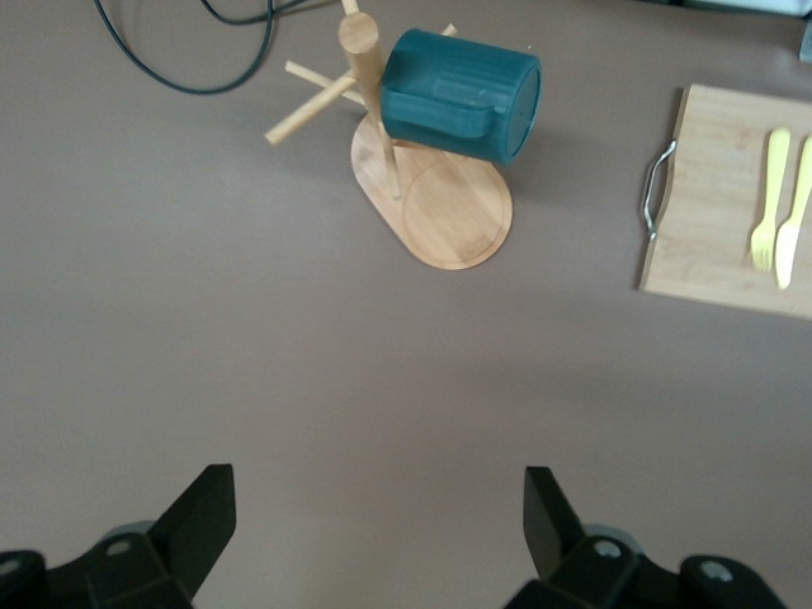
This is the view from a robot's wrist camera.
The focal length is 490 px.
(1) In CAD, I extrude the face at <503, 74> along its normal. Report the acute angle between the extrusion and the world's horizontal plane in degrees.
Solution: about 70°
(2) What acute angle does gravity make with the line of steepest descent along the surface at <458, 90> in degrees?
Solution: about 82°
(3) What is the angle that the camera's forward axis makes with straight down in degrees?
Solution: about 7°
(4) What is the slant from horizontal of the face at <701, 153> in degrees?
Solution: about 0°
